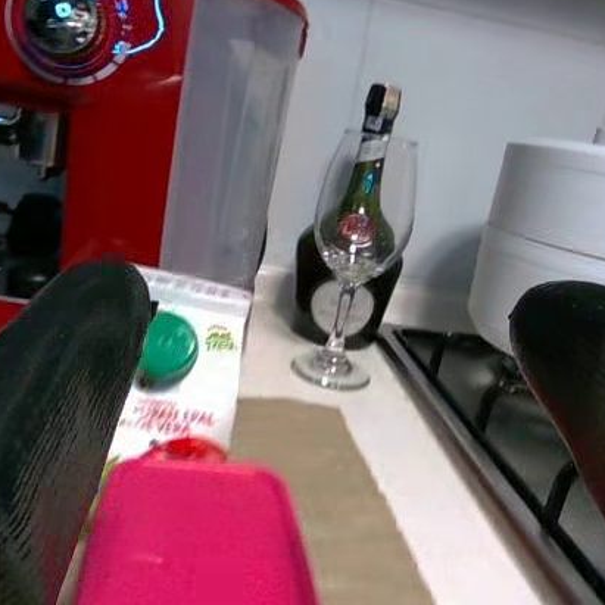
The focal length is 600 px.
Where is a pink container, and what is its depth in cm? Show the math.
Pixel: (190, 532)
Endpoints: (93, 532), (299, 532)
Size in the image = 299 - 93 = 206 px
True size ≈ 6.5 cm
Distance from the camera = focal length * true size / size in the image = 600 * 6.5 / 206 = 18.9 cm
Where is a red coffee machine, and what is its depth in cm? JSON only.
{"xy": [140, 68], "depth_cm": 37.0}
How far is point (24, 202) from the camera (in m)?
0.56
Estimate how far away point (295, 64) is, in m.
0.45
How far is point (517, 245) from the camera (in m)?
0.47
